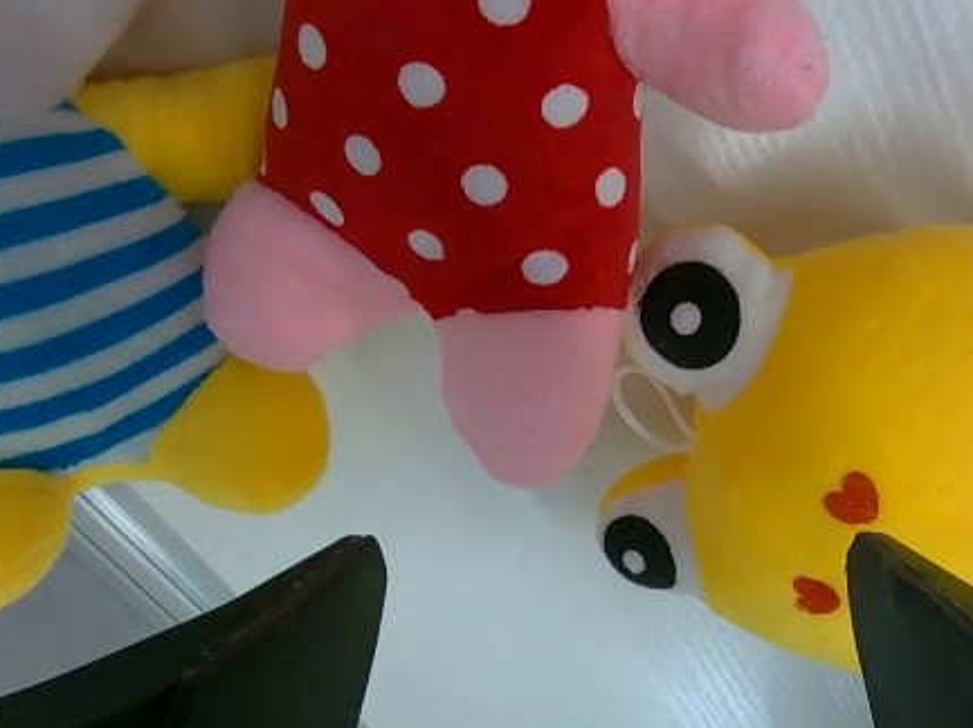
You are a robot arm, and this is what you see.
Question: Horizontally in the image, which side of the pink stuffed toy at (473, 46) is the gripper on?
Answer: right

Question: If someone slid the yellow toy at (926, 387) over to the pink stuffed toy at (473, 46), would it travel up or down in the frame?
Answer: up

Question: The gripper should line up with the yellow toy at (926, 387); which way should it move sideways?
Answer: right

